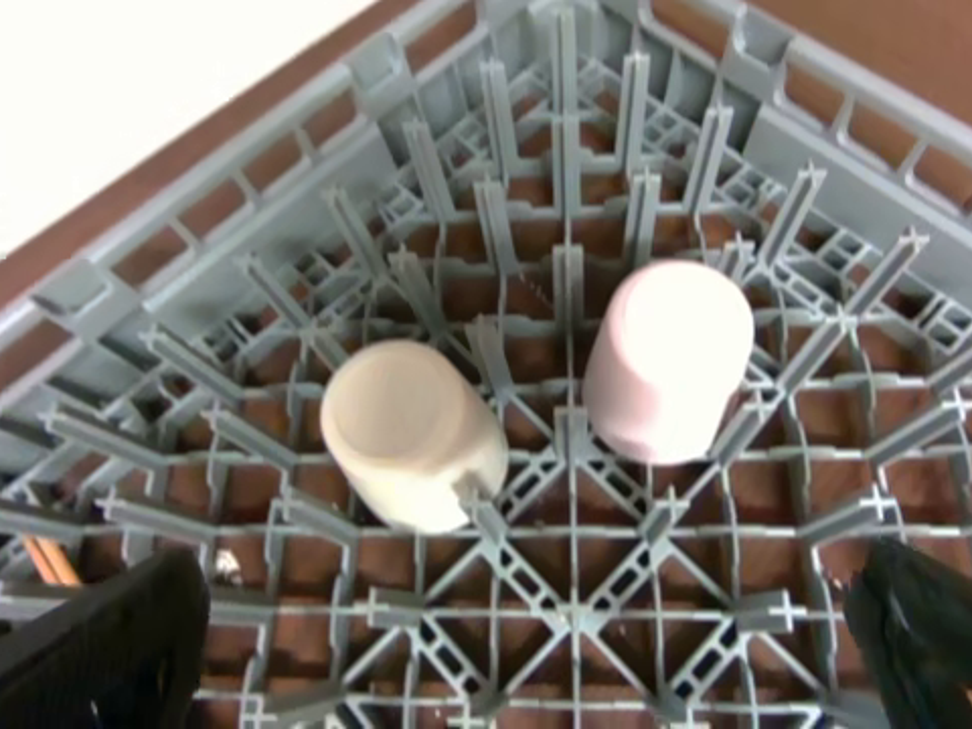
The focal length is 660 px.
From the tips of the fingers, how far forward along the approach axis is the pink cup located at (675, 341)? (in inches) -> Roughly 6.4 in
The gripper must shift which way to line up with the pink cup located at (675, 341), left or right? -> Right
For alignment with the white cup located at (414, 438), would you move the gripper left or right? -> Left
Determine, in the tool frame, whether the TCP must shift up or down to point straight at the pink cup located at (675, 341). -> Down
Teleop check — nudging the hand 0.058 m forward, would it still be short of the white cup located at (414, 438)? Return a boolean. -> True
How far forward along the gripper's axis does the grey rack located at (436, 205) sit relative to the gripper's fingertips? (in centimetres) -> Roughly 31.6 cm
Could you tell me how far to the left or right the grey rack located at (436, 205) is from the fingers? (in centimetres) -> 5.0 cm to the left
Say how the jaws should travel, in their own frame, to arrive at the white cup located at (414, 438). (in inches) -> 1.6 in to the left; 2.3 in down; 5.6 in forward
